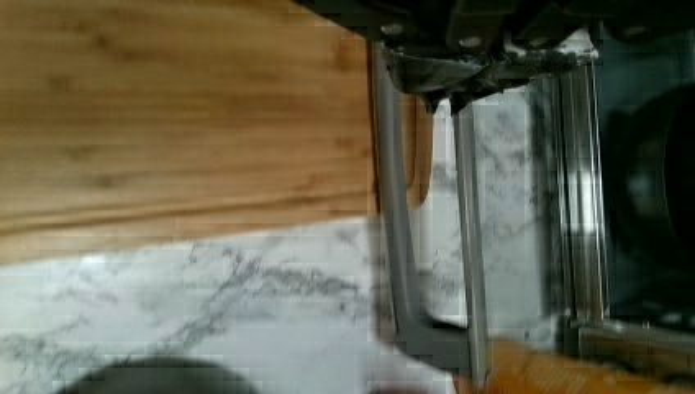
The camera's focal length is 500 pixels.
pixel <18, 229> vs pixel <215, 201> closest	pixel <18, 229>
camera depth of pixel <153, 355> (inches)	11.3
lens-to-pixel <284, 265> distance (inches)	12.9
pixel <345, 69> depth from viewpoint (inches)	13.1
